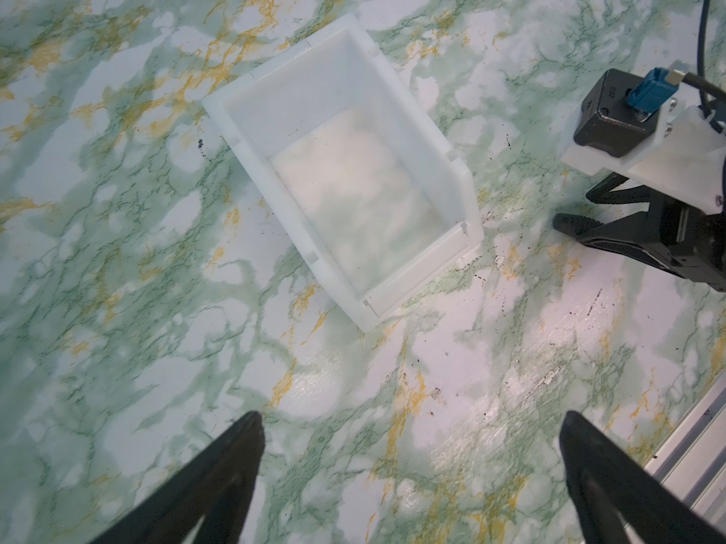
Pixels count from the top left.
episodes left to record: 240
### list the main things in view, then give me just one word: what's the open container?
Bin

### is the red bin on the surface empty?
Looks empty, but it's white, not red.

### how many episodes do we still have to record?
240 episodes

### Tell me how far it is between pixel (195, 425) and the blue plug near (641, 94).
360 millimeters.

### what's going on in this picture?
An open container sits on a marble-patterned surface, with another robot gripper and its camera at the right and two blurry dark fingers at the bottom edge.

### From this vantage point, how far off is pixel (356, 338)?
266 millimeters.

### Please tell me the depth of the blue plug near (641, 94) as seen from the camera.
130 millimeters.

